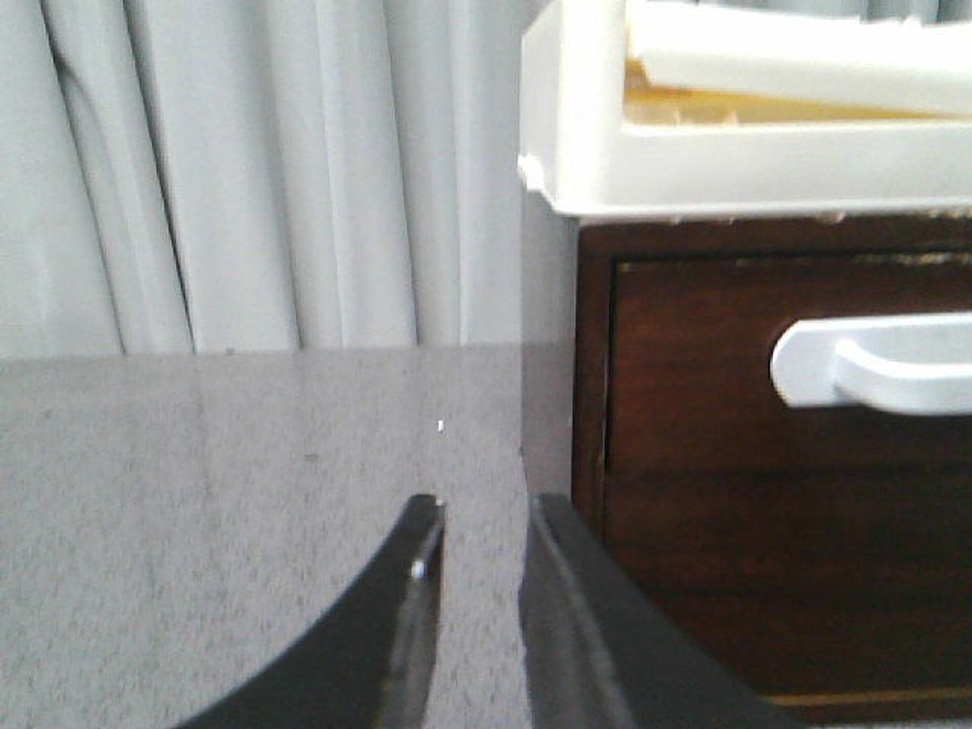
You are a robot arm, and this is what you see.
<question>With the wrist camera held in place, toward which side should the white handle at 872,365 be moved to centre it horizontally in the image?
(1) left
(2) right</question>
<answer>(1) left</answer>
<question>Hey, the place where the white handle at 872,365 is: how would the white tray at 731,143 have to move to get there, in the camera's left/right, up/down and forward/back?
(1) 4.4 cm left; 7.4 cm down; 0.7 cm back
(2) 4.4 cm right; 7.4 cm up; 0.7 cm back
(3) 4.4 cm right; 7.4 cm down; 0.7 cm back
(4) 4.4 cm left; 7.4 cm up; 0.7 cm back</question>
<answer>(3) 4.4 cm right; 7.4 cm down; 0.7 cm back</answer>
